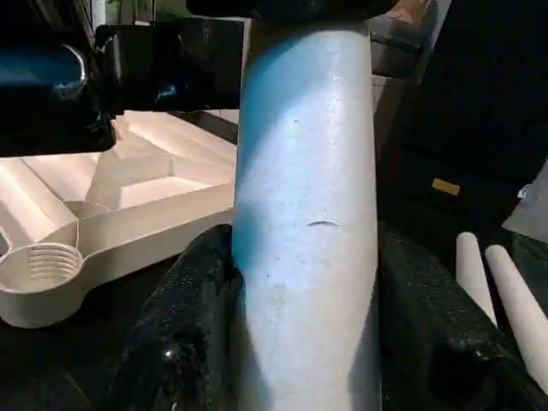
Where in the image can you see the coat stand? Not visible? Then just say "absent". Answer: absent
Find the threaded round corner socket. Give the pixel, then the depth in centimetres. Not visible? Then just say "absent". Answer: (30,273), 27 cm
